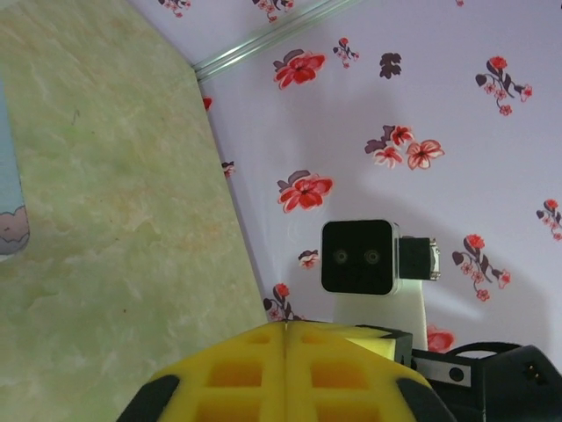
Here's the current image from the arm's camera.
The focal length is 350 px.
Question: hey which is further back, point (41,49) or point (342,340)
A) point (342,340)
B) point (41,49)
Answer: B

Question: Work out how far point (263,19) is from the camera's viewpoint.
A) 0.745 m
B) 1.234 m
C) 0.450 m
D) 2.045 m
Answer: A

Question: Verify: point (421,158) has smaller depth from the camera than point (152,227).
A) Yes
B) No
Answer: B

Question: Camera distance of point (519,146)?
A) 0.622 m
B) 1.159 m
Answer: A

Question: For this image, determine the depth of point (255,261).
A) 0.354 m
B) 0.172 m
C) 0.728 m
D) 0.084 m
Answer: C

